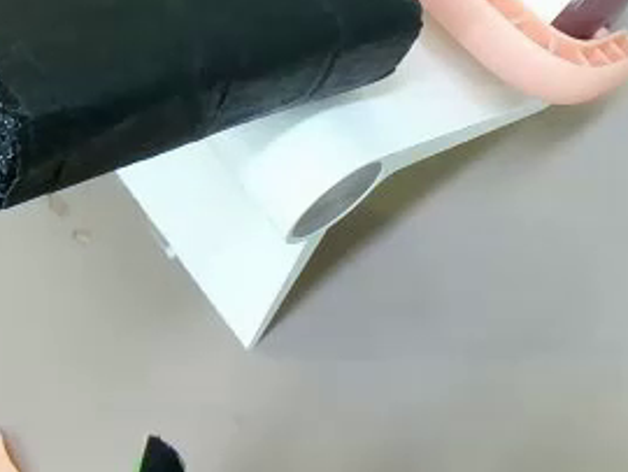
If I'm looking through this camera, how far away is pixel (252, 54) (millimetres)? 125 millimetres
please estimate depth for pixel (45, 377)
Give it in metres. 0.266 metres
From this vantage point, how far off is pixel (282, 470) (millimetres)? 245 millimetres
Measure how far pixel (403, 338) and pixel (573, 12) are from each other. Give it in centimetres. 10.6 centimetres
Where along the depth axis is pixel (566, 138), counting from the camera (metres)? 0.236 metres
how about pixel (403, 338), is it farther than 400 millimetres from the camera Nope
